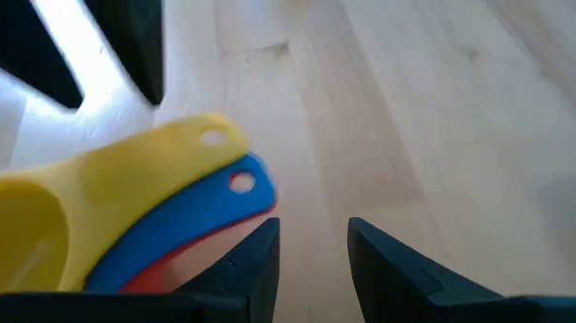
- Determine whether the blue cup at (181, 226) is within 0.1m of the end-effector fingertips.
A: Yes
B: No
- A
